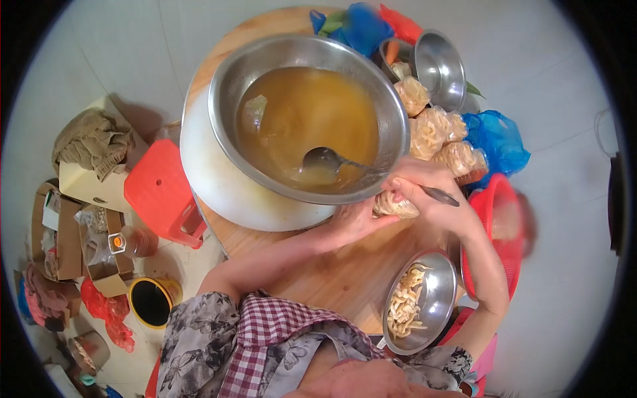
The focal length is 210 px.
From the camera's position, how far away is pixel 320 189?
0.38m

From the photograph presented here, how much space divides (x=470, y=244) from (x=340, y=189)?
0.811ft

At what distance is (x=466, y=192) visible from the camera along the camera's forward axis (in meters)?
0.60

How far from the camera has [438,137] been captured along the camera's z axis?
39.6cm

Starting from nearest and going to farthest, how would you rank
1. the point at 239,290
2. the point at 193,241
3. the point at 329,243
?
the point at 239,290 → the point at 329,243 → the point at 193,241

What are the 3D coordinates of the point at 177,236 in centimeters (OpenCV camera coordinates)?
(-50.1, 12.5, 63.6)

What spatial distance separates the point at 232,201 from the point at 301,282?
0.694 feet

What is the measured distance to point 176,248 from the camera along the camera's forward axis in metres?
0.94

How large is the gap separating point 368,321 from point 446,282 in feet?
0.84

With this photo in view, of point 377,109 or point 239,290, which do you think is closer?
point 239,290

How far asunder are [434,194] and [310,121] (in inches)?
11.25

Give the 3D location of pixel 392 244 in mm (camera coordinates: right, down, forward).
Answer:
(202, 103, 479)

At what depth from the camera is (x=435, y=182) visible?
19.8 centimetres

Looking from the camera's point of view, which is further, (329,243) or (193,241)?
(193,241)

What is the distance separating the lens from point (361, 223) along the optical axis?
0.36 m

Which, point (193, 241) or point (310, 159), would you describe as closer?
point (310, 159)

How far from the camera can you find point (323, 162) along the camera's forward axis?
0.36 metres

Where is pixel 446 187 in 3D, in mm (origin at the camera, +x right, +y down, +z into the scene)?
(150, -18, 191)

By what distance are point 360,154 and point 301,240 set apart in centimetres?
22.3

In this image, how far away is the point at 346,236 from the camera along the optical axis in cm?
36.9

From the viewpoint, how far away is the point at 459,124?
0.45 meters

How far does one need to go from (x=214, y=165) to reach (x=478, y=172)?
0.72m

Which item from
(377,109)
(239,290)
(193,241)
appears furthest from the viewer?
(193,241)
